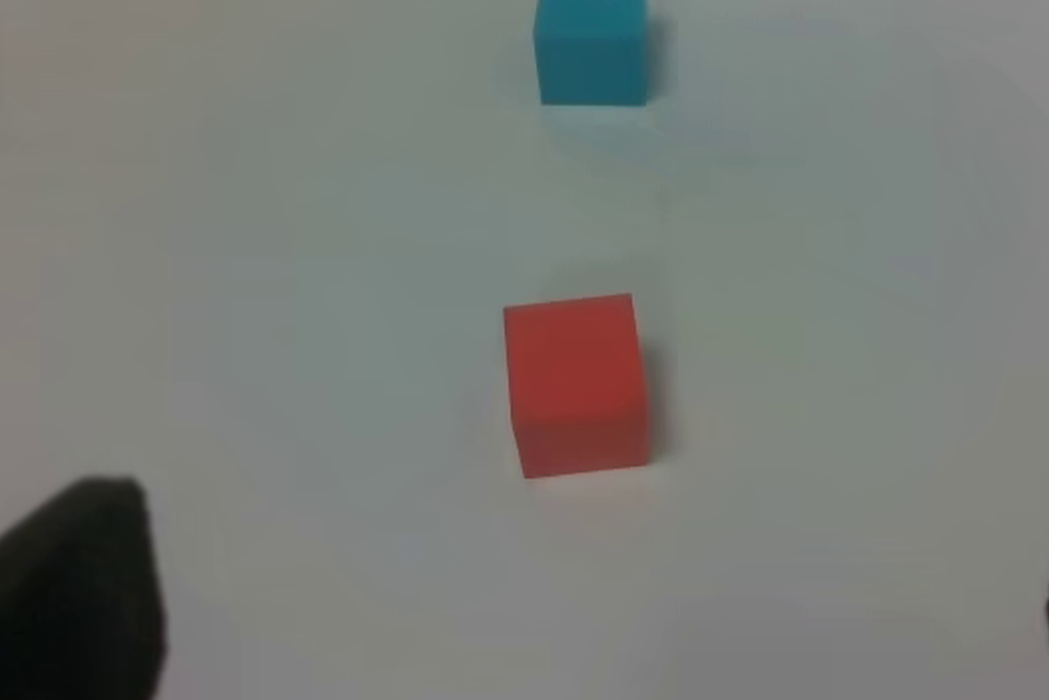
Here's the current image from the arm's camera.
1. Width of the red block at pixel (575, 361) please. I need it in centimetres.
roughly 4.0 cm
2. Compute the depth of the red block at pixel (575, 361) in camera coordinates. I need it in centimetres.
About 36.0 cm from the camera.
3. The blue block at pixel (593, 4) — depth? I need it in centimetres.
It's roughly 45.1 cm from the lens.
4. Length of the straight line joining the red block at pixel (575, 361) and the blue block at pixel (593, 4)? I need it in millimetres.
Estimated: 153 mm.
